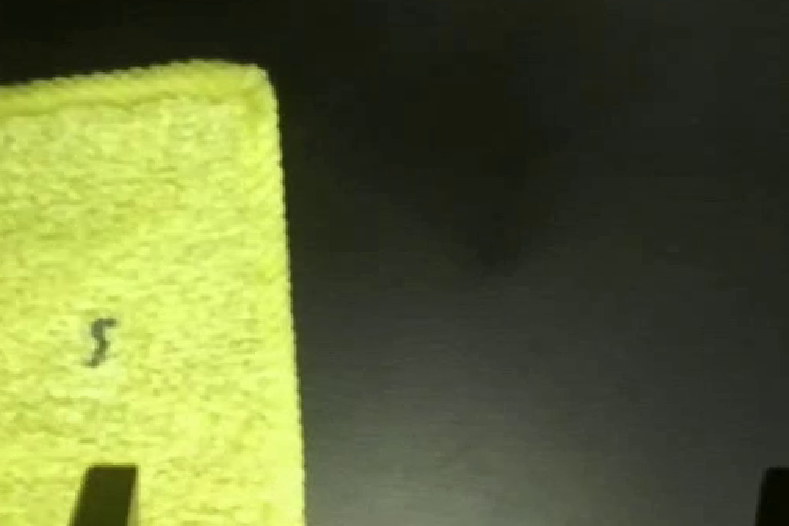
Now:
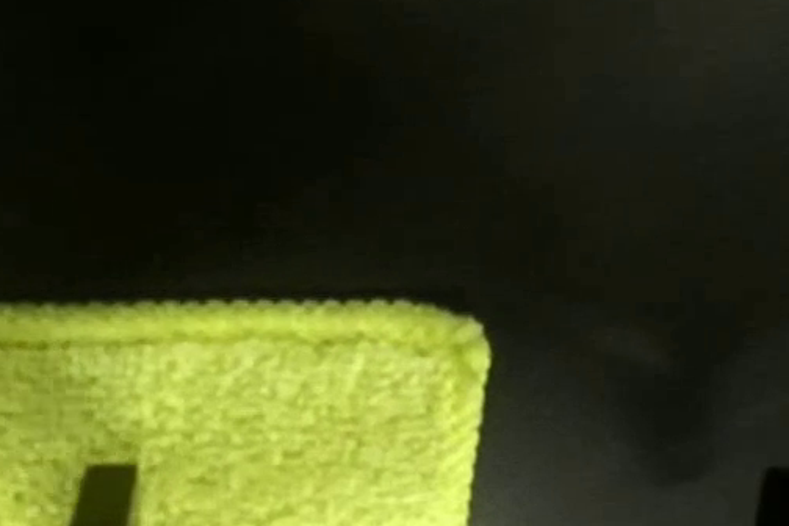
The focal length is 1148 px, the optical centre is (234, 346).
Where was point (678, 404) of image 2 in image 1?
[451, 123]
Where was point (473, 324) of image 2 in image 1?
[257, 71]
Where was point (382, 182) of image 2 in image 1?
out of view
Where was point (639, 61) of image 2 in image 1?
out of view
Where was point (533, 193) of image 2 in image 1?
out of view
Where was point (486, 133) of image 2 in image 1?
out of view
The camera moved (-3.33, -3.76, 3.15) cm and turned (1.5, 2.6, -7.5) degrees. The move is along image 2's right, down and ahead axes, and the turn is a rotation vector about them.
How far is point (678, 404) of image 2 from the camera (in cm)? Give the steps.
Match in image 1: (451, 123)
Lens distortion: small
Without the rotation = (451, 123) rotated by (-1.5, -2.6, 7.5) degrees = (422, 182)
Parallax in x = 422 − 678 = -256 px
Pixels from centre = 422 − 234 = 188 px
Depth = (focal length × move right − pixels from centre × move ahead) / parallax = (1148 × (-3.33) − 188 × 3.15) / (-256) = (-3822.84 − 592.2) / (-256) = -4415.04 / (-256) = 17.2 cm
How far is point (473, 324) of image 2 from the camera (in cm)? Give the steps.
Match in image 1: (257, 71)
Lens distortion: small
Without the rotation = (257, 71) rotated by (-1.5, -2.6, 7.5) degrees = (239, 105)
Parallax in x = 239 − 473 = -234 px
Pixels from centre = 239 − 234 = 5 px
Depth = (focal length × move right − pixels from centre × move ahead) / parallax = (1148 × (-3.33) − 5 × 3.15) / (-234) = (-3822.84 − 15.75) / (-234) = -3838.59 / (-234) = 16.4 cm
